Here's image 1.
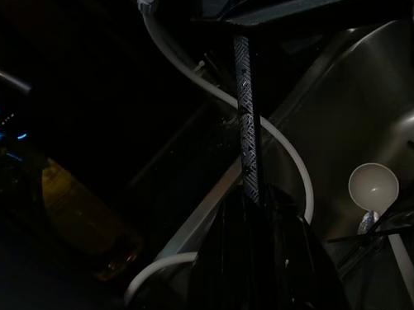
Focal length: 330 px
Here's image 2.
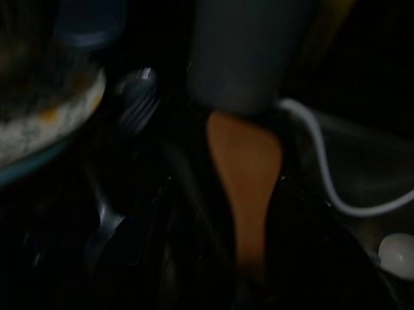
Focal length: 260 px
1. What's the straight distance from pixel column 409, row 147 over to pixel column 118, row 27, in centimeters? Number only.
47.1
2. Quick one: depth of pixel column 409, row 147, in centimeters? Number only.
39.4
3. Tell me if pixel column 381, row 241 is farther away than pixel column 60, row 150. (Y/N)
Y
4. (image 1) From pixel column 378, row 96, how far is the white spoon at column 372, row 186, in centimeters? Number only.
15.9
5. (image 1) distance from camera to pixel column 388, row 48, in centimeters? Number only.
50.7
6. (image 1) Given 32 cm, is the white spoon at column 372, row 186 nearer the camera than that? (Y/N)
N
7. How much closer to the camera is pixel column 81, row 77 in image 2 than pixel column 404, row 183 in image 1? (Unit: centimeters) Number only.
26.7
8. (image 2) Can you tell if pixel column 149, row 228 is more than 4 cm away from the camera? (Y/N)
Y
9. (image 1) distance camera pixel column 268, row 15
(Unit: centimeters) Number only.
8.5
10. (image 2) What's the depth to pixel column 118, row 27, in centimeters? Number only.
35.8
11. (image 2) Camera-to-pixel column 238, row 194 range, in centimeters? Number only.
9.9
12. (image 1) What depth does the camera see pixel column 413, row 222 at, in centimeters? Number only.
44.0
